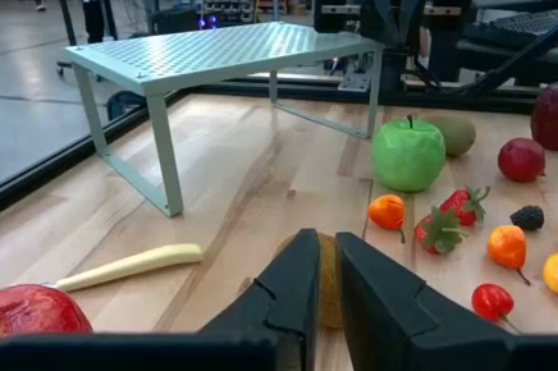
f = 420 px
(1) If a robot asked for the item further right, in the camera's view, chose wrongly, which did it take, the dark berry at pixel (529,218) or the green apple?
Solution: The green apple
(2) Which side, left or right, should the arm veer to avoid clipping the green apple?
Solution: Left
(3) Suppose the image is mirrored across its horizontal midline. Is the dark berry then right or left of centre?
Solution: Right
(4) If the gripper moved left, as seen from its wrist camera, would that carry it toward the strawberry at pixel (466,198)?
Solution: No
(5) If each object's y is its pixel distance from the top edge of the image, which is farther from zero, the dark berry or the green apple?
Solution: The dark berry
